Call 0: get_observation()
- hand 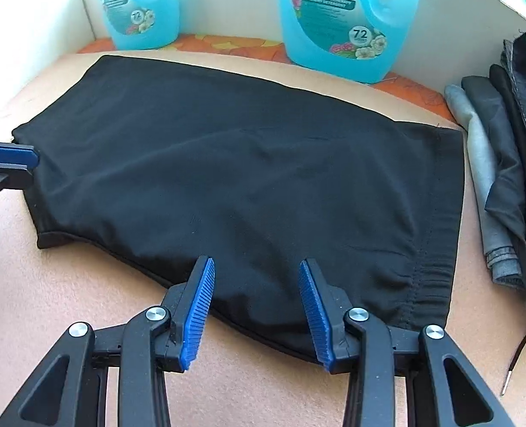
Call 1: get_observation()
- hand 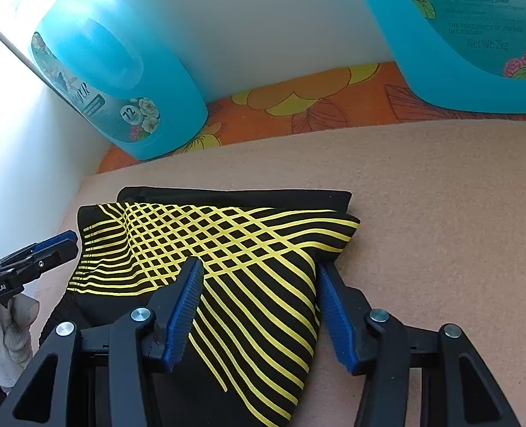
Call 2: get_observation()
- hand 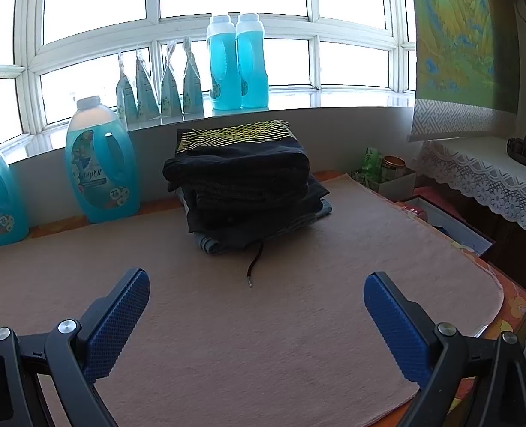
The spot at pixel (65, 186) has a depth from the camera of 51.6 cm.
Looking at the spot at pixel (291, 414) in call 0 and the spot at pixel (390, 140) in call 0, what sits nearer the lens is the spot at pixel (291, 414) in call 0.
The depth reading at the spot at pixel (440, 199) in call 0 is 15.1 cm.
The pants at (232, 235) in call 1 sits 14.9 cm from the camera.
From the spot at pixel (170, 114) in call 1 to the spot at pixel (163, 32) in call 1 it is 8.8 cm.
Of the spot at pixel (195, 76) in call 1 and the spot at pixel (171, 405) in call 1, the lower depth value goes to the spot at pixel (171, 405) in call 1.
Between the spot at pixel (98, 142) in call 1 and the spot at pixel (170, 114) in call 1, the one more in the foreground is the spot at pixel (170, 114) in call 1.
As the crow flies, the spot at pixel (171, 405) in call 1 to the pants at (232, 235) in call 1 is 10.2 cm.
